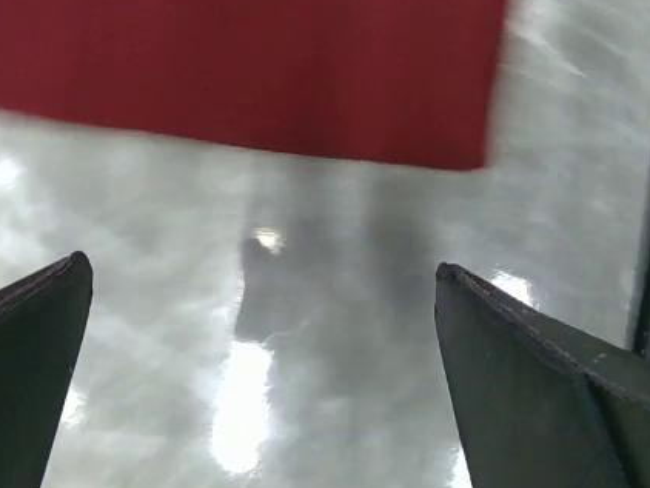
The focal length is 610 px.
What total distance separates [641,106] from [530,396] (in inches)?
6.79

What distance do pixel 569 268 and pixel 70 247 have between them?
0.652ft

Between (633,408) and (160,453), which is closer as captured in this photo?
(633,408)

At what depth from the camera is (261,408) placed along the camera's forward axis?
9.52 inches

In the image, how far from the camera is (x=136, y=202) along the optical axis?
0.802 ft

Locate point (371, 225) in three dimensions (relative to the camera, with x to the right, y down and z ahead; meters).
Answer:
(0.018, -0.007, 0.236)

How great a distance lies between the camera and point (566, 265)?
230mm

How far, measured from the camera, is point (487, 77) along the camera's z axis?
231mm

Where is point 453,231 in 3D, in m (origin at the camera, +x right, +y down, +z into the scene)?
(0.049, -0.005, 0.234)

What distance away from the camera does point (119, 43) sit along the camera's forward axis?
0.796 ft

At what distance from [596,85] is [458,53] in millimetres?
52

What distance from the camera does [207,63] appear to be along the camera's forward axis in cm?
24.0

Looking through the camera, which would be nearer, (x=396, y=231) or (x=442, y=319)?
(x=442, y=319)

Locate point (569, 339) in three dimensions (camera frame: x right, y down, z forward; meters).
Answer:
(0.039, 0.015, 0.100)

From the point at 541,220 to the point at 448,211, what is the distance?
0.111 feet

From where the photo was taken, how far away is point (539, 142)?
23.0 centimetres

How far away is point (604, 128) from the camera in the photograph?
0.228m

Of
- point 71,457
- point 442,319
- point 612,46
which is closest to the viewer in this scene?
point 442,319

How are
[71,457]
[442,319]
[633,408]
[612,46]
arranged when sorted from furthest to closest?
1. [71,457]
2. [612,46]
3. [442,319]
4. [633,408]

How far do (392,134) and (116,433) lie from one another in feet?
0.542

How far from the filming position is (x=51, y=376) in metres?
0.125

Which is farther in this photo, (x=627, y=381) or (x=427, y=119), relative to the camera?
(x=427, y=119)

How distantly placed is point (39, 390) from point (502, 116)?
0.185m
